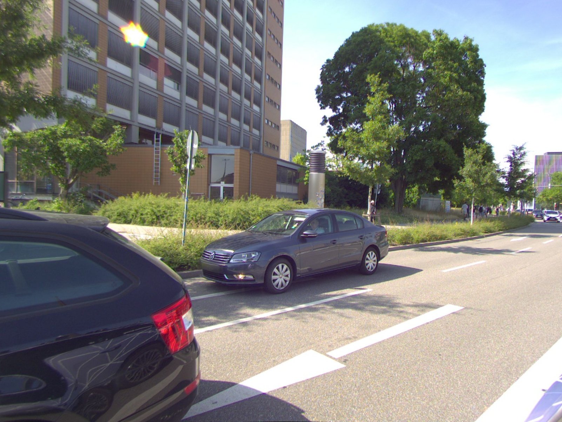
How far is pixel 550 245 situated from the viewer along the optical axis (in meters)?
14.9

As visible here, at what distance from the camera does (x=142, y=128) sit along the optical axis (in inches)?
1291

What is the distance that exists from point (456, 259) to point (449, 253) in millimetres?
1222

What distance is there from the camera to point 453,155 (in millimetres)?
28733

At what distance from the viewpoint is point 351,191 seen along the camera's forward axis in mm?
44572

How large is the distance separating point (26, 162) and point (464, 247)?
25.1 meters

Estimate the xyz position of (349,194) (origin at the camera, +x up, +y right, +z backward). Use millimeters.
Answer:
(1977, 8469, -42590)

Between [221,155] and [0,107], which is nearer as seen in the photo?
[0,107]

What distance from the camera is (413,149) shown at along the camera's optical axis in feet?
95.3

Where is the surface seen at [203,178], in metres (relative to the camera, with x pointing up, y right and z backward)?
(2.32, -5.64, -25.62)

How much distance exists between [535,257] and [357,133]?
23.0 ft

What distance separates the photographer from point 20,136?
2202cm

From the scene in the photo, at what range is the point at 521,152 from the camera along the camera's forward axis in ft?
95.3

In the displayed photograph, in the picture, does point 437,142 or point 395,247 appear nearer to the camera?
point 395,247

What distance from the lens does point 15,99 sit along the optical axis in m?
5.81

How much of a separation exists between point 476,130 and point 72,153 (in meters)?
31.2

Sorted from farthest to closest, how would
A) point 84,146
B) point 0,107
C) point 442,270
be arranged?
point 84,146 > point 442,270 > point 0,107

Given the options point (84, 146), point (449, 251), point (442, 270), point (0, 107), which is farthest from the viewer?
point (84, 146)

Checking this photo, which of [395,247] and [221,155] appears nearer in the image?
[395,247]

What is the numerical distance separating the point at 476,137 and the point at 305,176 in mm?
17303

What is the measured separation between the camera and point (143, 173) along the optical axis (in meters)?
26.9

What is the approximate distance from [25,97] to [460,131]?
33098 mm

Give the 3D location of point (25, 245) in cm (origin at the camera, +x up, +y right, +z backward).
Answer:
(-16, -122, -169)
